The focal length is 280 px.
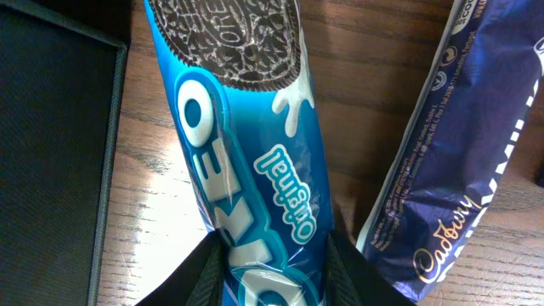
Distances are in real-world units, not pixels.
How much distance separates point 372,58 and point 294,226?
0.071 meters

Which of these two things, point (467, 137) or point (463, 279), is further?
point (463, 279)

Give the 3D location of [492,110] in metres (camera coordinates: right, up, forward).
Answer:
(0.071, 0.013, 0.086)

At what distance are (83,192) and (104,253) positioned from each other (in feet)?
0.113

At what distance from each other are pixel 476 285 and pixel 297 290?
0.328 feet

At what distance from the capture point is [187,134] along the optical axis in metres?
0.078

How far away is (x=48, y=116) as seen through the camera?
7.8 cm

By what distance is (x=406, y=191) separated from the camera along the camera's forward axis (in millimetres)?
99

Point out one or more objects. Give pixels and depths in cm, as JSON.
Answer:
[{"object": "blue Oreo packet", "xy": [246, 145], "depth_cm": 7.4}, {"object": "Cadbury packet", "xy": [463, 161], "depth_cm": 9.0}]

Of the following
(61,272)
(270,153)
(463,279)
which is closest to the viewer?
(270,153)

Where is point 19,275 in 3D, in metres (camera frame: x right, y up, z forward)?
(-0.072, -0.036, 0.079)

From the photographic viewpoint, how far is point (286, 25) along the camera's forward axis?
0.071 meters

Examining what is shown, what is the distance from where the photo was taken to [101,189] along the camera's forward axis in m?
0.111

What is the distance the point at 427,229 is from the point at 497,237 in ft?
0.192

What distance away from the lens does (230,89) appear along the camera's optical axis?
0.228 ft

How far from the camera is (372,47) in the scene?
10.6cm

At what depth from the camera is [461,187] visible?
91 millimetres

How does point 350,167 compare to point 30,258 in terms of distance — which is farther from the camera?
point 350,167
